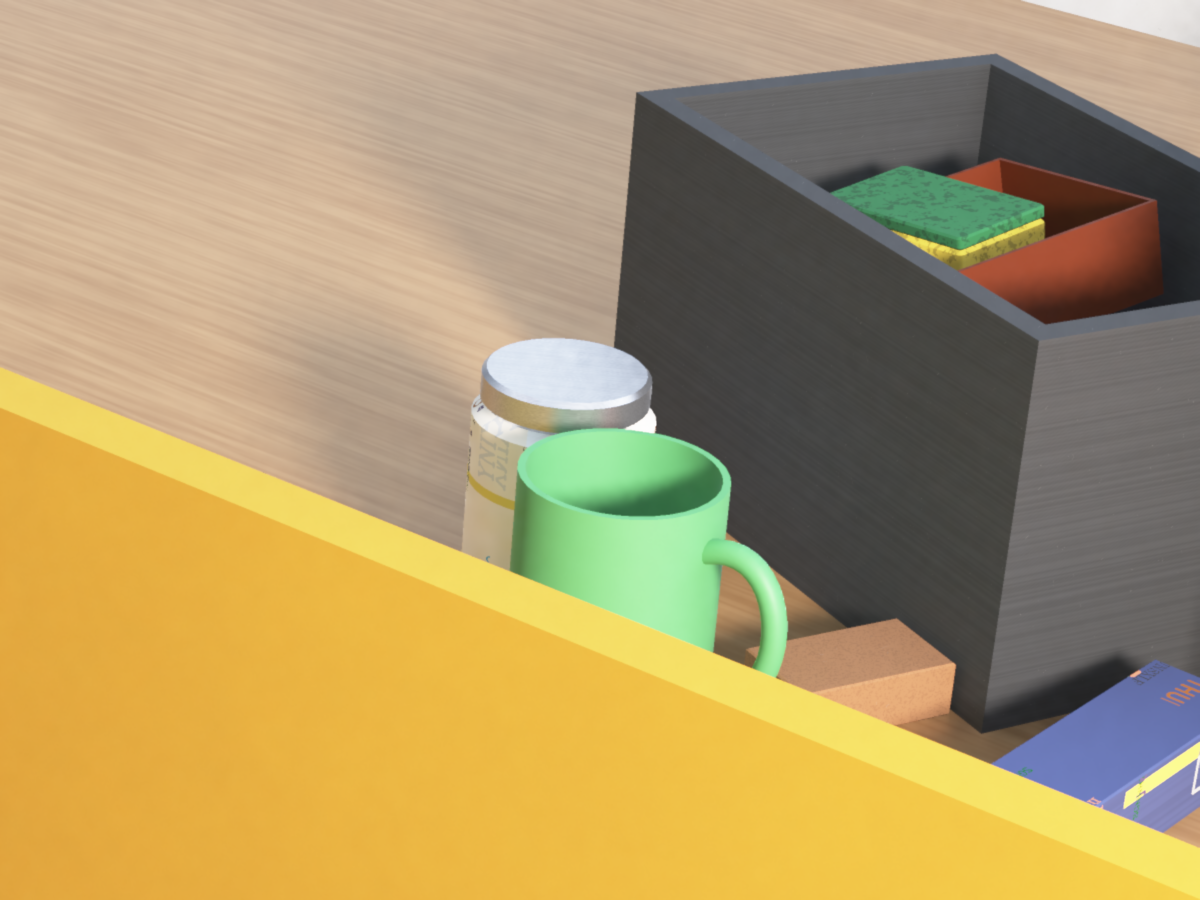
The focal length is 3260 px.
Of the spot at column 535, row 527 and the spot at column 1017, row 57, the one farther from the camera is the spot at column 1017, row 57.
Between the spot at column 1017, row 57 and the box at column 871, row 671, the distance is 3.0 ft.
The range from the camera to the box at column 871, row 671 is 4.2 ft.
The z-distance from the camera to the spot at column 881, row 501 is 4.4 ft.
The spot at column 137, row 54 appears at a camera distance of 6.5 ft.
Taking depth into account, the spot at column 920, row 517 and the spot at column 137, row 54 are 2.7 ft apart.
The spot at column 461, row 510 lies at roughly 4.7 ft from the camera.
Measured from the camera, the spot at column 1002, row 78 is 5.0 ft away.
